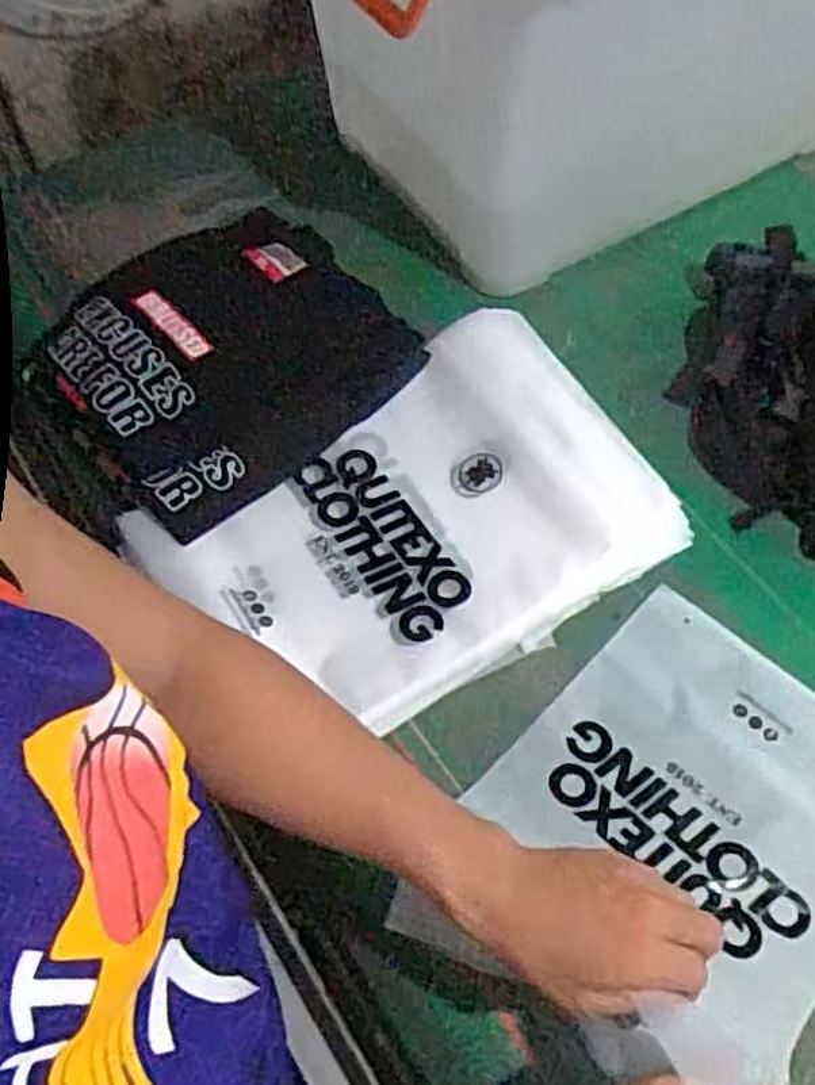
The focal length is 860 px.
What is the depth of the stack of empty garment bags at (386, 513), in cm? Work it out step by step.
Endpoints: (200, 611), (586, 389)
Physical span ≈ 35.5 cm
Span in pixels = √((586 - 200)² + (611 - 389)²) = 445 px
Distance from the camera = focal length · physical span / span in pixels = 860 · 35.5 / 445 = 68.6 cm
